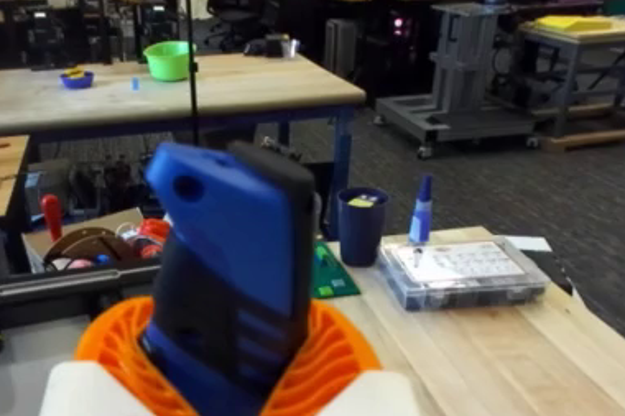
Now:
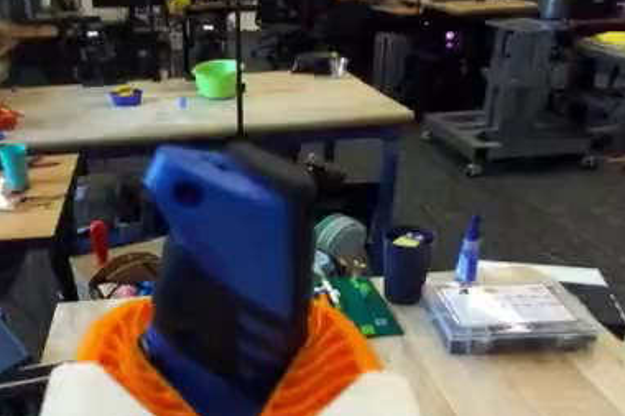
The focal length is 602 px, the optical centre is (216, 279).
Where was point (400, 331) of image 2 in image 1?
[357, 291]
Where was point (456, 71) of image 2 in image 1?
[405, 58]
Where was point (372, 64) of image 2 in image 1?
[324, 50]
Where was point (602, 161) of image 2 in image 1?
[546, 142]
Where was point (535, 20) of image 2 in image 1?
[479, 4]
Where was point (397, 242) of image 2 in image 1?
[351, 203]
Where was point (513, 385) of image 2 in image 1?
[467, 337]
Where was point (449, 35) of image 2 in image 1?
[398, 22]
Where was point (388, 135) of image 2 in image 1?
[341, 115]
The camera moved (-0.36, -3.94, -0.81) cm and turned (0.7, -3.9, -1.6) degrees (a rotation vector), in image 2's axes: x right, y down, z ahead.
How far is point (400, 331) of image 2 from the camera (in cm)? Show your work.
Match in image 1: (357, 291)
Lens distortion: small
Without the rotation = (357, 291) rotated by (-0.7, 3.9, 1.6) degrees = (401, 303)
Parallax in y = 303 - 331 = -28 px
Pixels from centre = 303 - 279 = 24 px
Depth = (focal length × move down - pixels from centre × move ahead) / parallax = (602 × (-3.94) - 24 × (-0.81)) / (-28) = (-2371.88 - (-19.44)) / (-28) = -2352.44 / (-28) = 84.0 cm
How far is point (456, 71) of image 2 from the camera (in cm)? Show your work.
Match in image 1: (405, 58)
Lens distortion: small
Without the rotation = (405, 58) rotated by (-0.7, 3.9, 1.6) degrees = (456, 67)
Parallax in y = 67 - 71 = -4 px, too small to triangulate
Depth ≈ 460.9 cm
